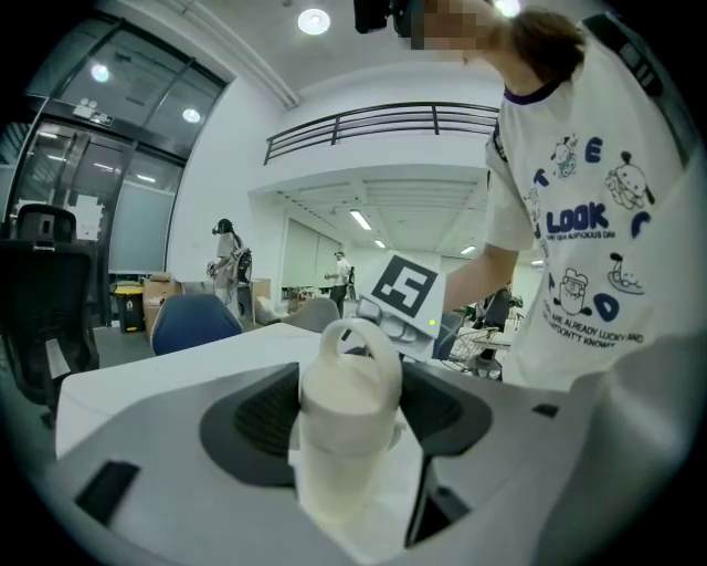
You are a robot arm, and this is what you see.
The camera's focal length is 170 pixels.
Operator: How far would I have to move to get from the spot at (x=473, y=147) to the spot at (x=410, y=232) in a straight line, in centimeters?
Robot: The distance from the spot at (x=473, y=147) to the spot at (x=410, y=232) is 336 centimetres.
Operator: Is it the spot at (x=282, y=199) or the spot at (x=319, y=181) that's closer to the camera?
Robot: In this photo, of the spot at (x=282, y=199) and the spot at (x=319, y=181), the one closer to the camera is the spot at (x=319, y=181).
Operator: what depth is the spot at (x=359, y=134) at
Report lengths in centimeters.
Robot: Relative to the camera, the spot at (x=359, y=134) sits at a depth of 202 centimetres.
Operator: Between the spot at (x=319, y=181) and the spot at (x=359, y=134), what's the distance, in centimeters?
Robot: Taking depth into account, the spot at (x=319, y=181) and the spot at (x=359, y=134) are 97 centimetres apart.
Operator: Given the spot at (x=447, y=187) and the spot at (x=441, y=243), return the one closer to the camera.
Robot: Between the spot at (x=447, y=187) and the spot at (x=441, y=243), the lens is nearest to the spot at (x=447, y=187).
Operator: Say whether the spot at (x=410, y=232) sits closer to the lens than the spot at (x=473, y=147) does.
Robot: Nope.
